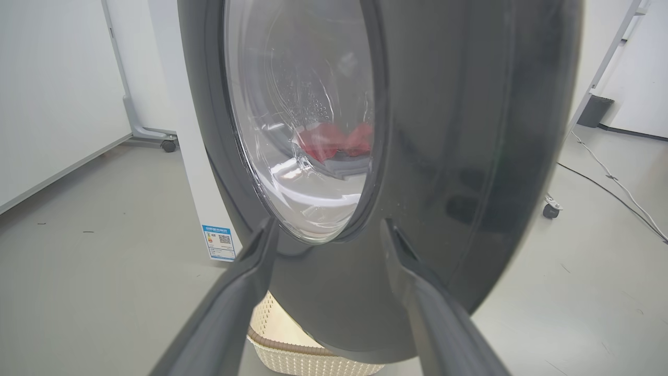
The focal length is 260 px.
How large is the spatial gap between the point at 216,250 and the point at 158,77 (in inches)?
32.76

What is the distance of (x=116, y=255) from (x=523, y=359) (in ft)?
3.268

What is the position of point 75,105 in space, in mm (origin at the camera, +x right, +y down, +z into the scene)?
(-886, -326, 823)

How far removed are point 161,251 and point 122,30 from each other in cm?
86.8

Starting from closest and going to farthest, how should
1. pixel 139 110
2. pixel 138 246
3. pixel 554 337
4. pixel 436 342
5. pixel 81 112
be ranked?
1. pixel 436 342
2. pixel 554 337
3. pixel 138 246
4. pixel 81 112
5. pixel 139 110

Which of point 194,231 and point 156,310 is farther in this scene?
point 194,231

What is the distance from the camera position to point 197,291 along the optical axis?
58.5 centimetres

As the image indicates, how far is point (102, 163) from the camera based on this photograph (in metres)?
1.015

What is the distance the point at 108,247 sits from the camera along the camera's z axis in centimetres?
66.2

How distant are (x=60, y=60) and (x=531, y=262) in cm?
160.5

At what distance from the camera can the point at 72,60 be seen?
78.0cm

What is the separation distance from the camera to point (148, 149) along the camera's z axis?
3.777 ft

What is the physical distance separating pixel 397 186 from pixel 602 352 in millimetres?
802

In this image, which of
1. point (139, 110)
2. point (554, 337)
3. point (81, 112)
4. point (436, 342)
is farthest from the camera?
point (139, 110)

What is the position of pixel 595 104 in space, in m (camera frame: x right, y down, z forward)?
(2.577, -0.958, 2.404)

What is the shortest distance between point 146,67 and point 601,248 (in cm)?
184.2

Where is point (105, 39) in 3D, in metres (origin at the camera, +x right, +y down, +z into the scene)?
(-0.843, -0.593, 0.882)

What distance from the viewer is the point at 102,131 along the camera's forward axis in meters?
0.948

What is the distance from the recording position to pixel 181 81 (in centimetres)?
40.3

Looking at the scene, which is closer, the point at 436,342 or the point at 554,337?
the point at 436,342

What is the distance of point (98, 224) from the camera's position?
2.394 feet

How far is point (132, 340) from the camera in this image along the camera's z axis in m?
0.477

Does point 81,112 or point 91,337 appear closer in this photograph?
point 91,337
